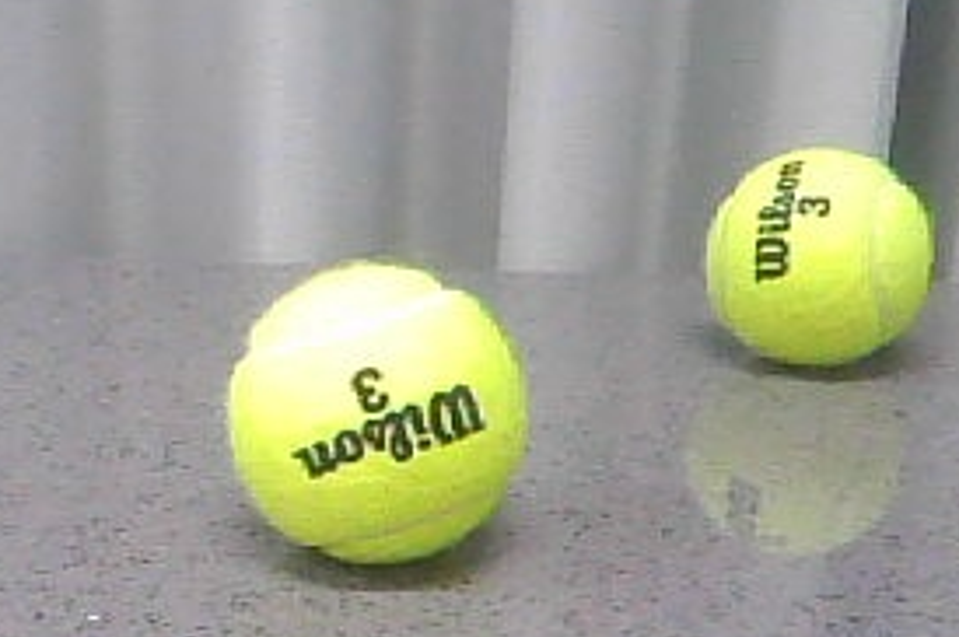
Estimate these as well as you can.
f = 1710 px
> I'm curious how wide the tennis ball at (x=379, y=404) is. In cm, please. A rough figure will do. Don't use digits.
six centimetres
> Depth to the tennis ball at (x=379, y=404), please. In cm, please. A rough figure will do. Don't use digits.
thirty-six centimetres
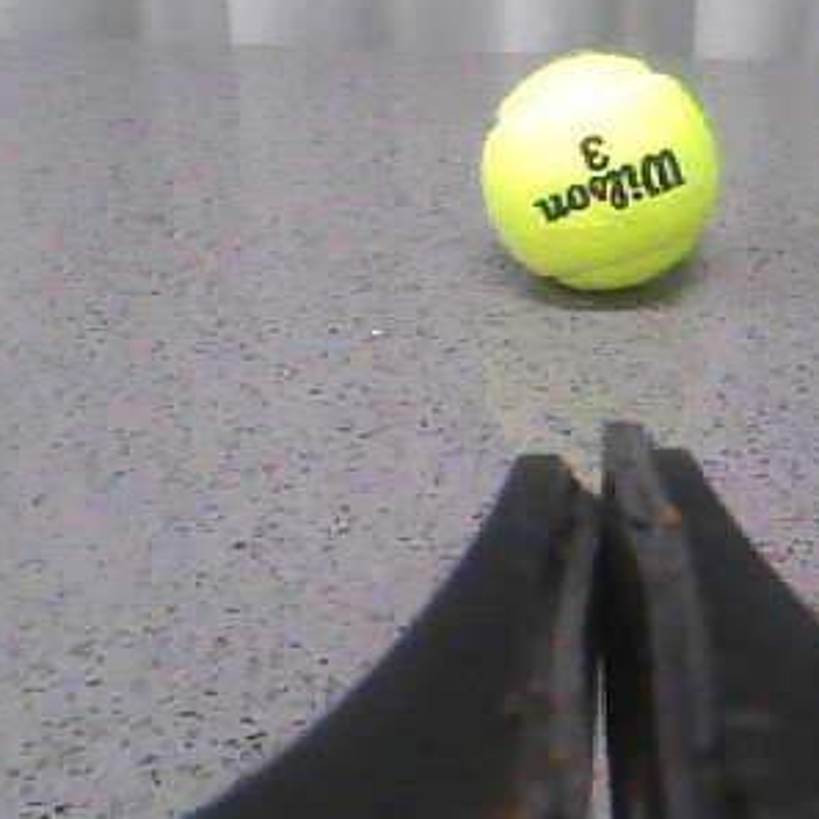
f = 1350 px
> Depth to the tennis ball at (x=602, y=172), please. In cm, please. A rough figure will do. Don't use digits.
thirty-six centimetres
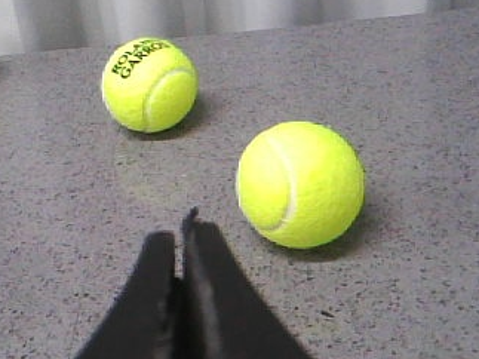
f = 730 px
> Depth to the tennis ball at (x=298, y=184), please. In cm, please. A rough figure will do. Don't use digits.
thirty-six centimetres
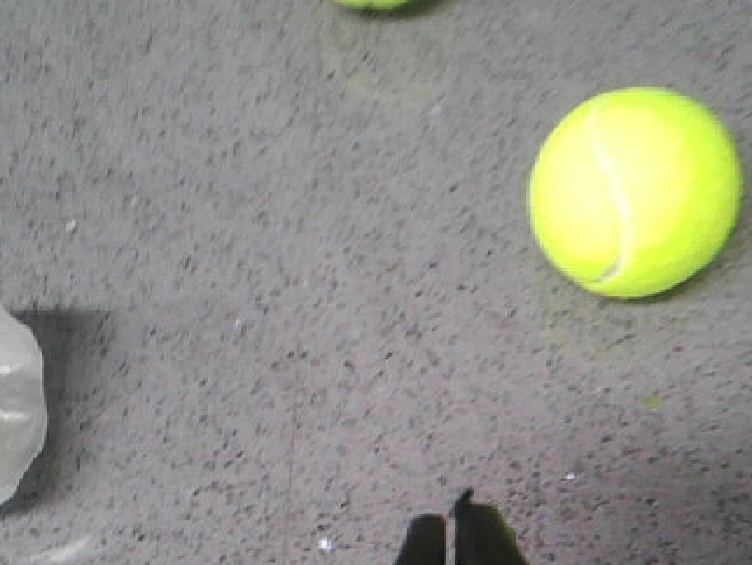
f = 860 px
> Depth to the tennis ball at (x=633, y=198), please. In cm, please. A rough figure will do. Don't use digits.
twenty-six centimetres
